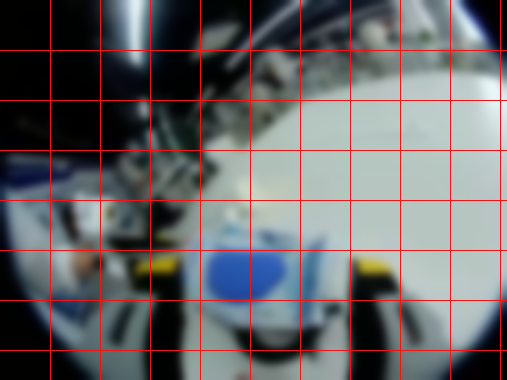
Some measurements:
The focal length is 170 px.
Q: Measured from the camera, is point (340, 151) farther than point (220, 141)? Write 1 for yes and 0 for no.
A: 0
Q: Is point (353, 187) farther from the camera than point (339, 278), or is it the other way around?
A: point (353, 187)
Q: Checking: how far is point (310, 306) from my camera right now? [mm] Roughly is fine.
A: about 106 mm
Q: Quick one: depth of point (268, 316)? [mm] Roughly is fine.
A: about 120 mm
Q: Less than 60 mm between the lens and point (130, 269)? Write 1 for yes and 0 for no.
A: 0
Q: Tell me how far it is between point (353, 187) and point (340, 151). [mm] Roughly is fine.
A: about 125 mm
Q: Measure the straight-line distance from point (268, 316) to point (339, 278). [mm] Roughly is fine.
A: about 82 mm
